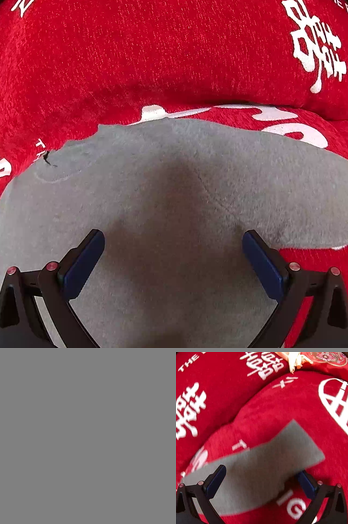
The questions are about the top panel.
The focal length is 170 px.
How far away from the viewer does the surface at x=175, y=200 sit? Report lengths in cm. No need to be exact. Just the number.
15

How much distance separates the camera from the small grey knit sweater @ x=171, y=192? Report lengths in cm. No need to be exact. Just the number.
15

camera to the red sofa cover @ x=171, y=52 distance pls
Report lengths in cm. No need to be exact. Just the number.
16

